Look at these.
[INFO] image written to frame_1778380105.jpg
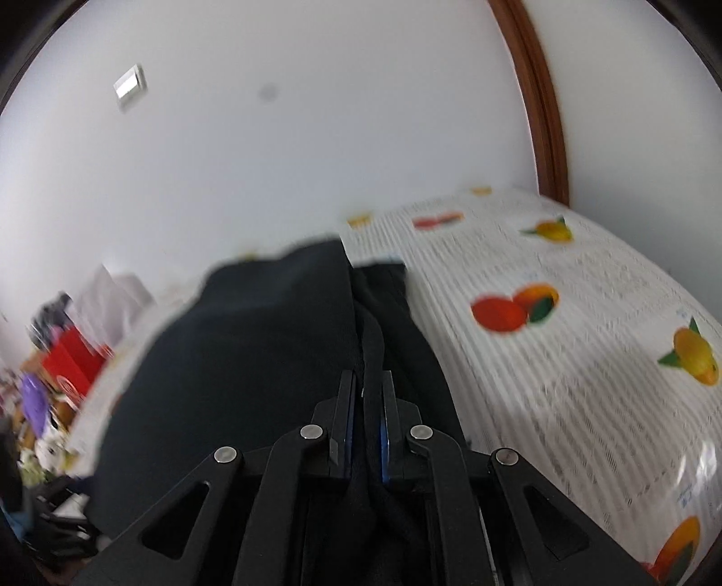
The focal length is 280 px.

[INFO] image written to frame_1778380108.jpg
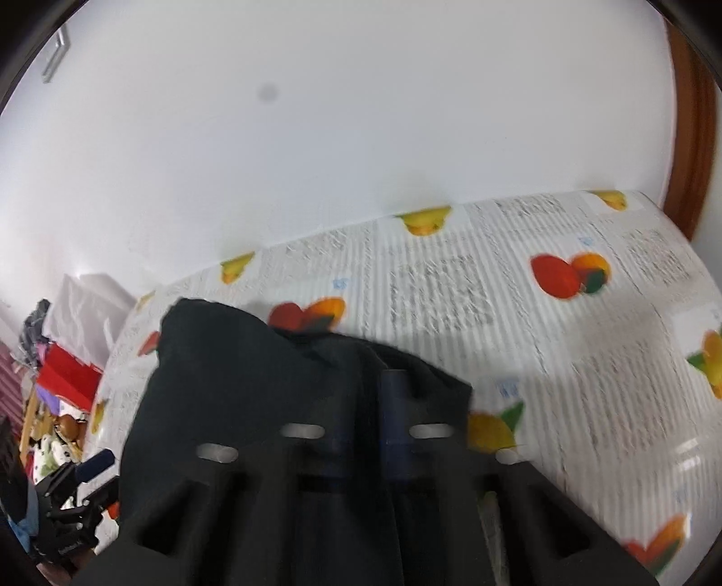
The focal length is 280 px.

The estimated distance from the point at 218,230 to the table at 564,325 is 40.9 centimetres.
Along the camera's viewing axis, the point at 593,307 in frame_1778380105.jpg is 18.2 centimetres out.
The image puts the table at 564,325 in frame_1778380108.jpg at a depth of 16.7 centimetres.
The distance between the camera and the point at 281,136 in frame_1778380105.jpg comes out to 43.9 centimetres.
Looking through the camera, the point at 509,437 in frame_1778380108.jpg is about 13.7 centimetres away.
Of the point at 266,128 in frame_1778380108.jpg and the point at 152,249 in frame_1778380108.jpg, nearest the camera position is the point at 266,128 in frame_1778380108.jpg.
